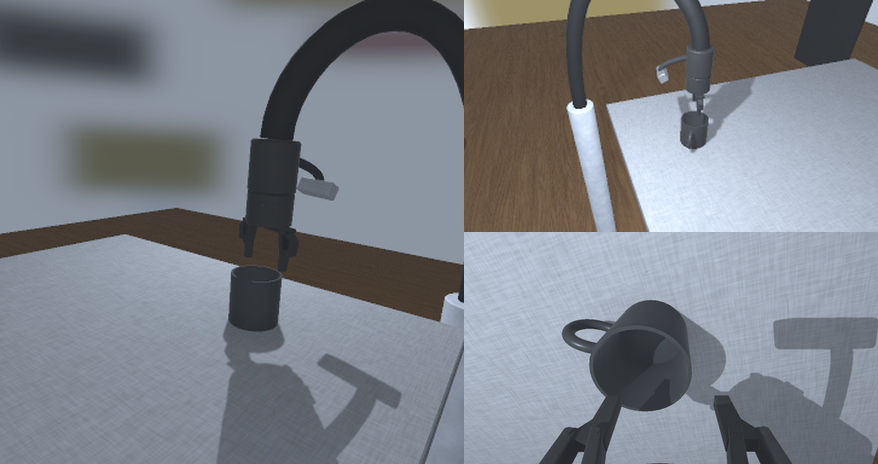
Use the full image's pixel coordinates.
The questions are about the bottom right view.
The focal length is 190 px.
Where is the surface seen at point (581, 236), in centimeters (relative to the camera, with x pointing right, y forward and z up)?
(-8.5, 17.9, 10.7)

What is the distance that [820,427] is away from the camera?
0.280 m

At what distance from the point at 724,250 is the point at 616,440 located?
0.311 metres

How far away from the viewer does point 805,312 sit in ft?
0.670

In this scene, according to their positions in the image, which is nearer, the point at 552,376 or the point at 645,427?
the point at 552,376

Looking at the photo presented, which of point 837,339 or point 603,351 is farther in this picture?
point 837,339

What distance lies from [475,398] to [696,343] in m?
0.333

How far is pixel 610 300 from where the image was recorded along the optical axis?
0.206 metres

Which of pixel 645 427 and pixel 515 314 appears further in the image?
pixel 645 427

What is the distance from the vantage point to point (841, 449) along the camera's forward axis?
30.0cm

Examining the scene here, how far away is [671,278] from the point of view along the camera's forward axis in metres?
0.193

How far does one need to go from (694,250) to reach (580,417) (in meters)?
0.281

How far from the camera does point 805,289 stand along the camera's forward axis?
0.194 metres

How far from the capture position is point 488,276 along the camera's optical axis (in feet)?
0.652

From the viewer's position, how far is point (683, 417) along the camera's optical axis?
0.924 ft

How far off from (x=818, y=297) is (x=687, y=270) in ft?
0.459

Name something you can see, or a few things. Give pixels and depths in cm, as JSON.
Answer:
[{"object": "mug", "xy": [638, 355], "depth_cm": 23.1}]

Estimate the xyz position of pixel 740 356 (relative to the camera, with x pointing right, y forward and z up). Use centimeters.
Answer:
(8.5, 23.1, -1.0)
